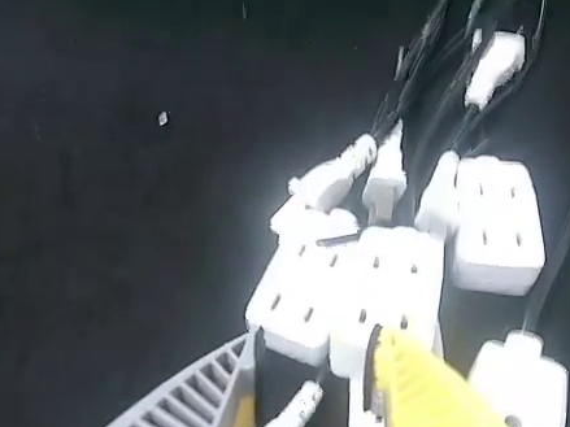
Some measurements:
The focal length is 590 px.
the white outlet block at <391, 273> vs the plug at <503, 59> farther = plug
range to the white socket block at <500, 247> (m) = 0.211
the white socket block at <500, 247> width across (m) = 0.029
